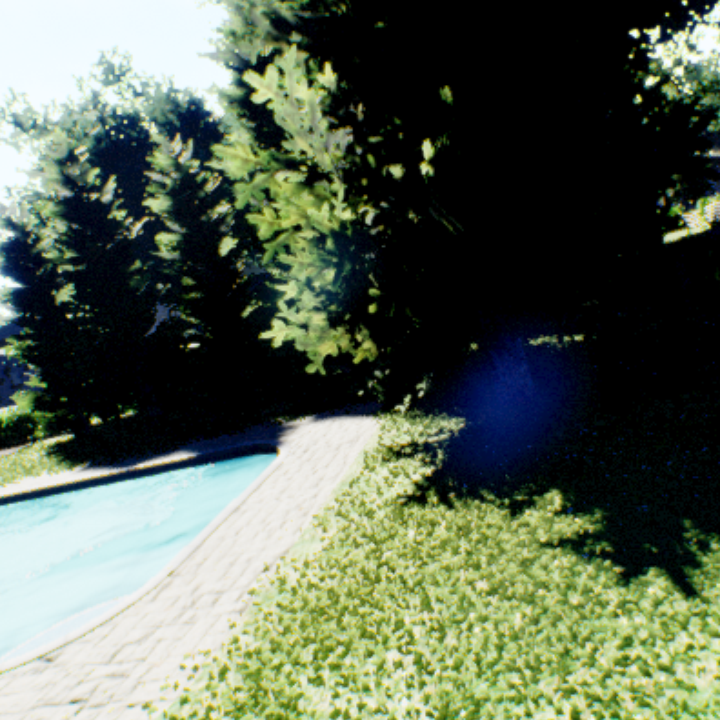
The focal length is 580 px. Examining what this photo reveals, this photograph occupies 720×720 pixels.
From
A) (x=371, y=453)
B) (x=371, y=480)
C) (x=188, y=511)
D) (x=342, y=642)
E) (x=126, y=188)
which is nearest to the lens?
(x=342, y=642)

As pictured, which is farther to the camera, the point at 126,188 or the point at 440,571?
the point at 126,188

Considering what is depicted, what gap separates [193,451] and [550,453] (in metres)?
13.1

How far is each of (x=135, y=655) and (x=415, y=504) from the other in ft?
16.3

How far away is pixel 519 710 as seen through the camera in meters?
5.69

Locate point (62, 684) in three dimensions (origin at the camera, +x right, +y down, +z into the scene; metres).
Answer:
(-4.15, 4.56, 8.69)

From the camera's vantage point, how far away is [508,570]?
7831 mm

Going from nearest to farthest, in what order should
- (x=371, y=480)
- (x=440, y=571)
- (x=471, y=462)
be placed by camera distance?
1. (x=440, y=571)
2. (x=471, y=462)
3. (x=371, y=480)

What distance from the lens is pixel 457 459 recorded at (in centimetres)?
1227

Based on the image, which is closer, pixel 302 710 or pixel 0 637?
pixel 302 710

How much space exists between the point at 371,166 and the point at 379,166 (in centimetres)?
19

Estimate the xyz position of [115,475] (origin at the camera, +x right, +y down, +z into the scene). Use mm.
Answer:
(-8262, 3912, 20662)

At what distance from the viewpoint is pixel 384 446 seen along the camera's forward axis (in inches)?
581

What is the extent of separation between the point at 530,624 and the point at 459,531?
103 inches

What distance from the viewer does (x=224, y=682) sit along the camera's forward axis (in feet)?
24.8

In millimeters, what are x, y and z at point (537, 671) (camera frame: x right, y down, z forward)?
(1839, 3188, 5990)

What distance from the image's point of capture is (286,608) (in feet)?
28.5

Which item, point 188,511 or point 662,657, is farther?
point 188,511

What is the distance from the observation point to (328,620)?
8032 mm

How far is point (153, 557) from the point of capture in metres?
18.2

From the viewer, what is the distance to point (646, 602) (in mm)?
6512

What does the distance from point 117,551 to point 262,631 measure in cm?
1360

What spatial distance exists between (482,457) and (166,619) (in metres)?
6.45
